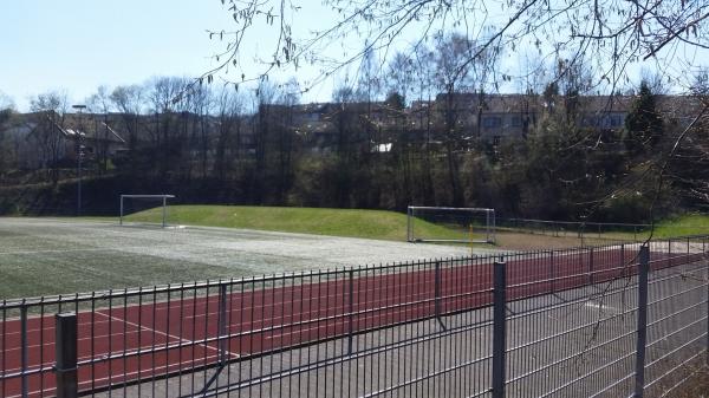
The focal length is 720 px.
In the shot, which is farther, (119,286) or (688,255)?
(119,286)

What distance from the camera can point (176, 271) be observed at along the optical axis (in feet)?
71.2

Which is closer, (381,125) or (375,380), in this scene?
(381,125)

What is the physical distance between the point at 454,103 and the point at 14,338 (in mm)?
7894

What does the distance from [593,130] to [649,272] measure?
163 centimetres

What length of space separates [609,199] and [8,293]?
14668 mm

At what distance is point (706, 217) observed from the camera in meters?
15.8

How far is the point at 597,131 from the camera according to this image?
6.02 metres

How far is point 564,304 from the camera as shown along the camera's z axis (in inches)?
216

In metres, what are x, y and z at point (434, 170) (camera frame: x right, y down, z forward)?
(7.52, -2.67, 68.06)

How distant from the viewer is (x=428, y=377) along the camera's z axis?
13.8 feet

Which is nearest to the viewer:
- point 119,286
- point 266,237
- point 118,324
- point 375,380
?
point 375,380

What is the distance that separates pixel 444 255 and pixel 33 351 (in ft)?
70.1

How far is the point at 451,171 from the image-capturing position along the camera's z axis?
66000 millimetres

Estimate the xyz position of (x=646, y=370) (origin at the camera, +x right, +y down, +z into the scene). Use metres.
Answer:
(2.73, 1.60, 6.74)

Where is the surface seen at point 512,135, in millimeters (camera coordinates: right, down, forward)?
(3402, -1376, 15578)

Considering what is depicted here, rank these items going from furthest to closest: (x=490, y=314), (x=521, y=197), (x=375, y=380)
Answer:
(x=521, y=197), (x=375, y=380), (x=490, y=314)

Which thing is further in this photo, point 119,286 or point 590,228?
point 590,228

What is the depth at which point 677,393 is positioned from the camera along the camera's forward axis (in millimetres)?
7219

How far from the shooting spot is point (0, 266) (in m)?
21.3

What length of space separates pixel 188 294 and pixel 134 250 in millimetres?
12694

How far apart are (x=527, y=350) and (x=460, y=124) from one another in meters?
3.09

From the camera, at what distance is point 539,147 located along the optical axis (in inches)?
727
